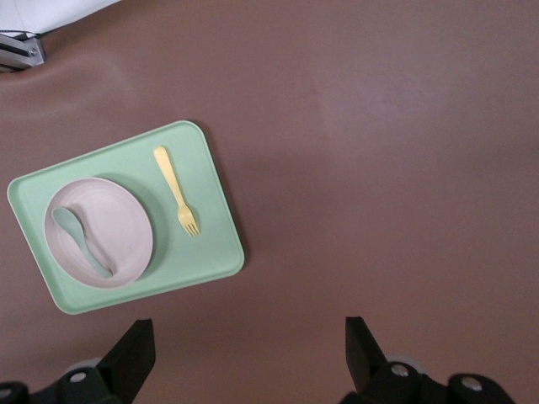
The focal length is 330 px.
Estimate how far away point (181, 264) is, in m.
0.566
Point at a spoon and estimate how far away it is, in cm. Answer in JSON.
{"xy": [64, 218], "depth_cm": 54.9}
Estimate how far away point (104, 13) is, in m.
0.500
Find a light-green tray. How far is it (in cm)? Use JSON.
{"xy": [184, 261], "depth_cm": 56.4}
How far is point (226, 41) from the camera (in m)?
0.487
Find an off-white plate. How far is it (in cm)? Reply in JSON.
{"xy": [114, 220], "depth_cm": 55.9}
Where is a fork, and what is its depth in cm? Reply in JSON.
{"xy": [186, 218], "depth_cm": 54.4}
